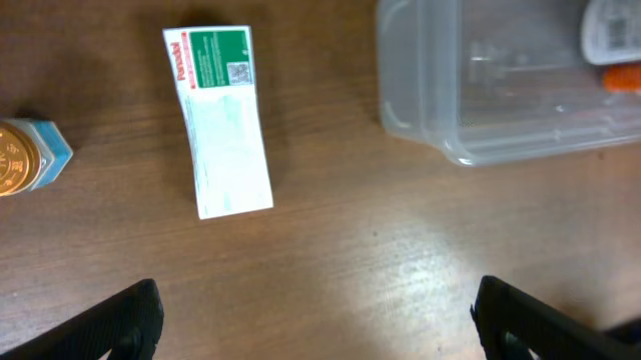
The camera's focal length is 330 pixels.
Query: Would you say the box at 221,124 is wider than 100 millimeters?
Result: No.
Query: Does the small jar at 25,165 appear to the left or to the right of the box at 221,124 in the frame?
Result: Left.
